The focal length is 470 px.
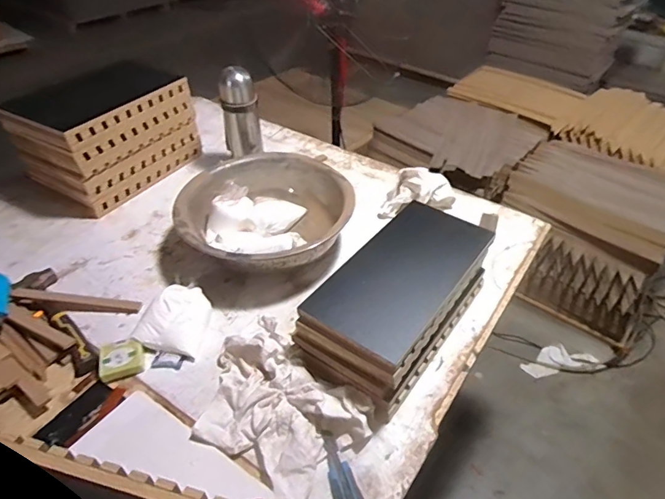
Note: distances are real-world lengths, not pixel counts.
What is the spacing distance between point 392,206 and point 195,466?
2.226ft

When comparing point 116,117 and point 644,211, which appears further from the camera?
point 644,211

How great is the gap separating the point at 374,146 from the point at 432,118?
0.268 meters

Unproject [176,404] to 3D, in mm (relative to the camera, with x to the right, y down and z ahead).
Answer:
(-245, 244, 766)

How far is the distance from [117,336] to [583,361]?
5.098 ft

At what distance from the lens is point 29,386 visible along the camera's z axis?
2.551 ft

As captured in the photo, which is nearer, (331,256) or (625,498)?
(331,256)

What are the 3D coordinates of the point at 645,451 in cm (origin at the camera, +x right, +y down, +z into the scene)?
(104.7, 67.5, 148.7)

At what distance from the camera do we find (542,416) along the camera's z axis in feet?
5.206

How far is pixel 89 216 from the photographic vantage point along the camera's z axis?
3.609ft

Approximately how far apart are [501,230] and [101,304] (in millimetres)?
843

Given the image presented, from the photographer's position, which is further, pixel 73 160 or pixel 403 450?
pixel 73 160

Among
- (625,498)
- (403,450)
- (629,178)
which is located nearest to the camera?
(403,450)

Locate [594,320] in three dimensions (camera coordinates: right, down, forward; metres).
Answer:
(0.932, 0.253, 1.600)

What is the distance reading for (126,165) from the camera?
3.648ft

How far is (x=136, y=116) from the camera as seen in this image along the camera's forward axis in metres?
1.090

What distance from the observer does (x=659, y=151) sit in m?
1.735

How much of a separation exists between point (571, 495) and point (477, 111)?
1.477 m

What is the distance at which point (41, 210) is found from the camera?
3.684ft

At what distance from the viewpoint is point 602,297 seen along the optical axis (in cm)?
151.6

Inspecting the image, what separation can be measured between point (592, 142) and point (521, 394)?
103.5 cm

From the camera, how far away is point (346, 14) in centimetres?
162.9

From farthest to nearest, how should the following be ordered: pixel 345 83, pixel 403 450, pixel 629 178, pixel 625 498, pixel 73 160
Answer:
1. pixel 345 83
2. pixel 629 178
3. pixel 625 498
4. pixel 73 160
5. pixel 403 450
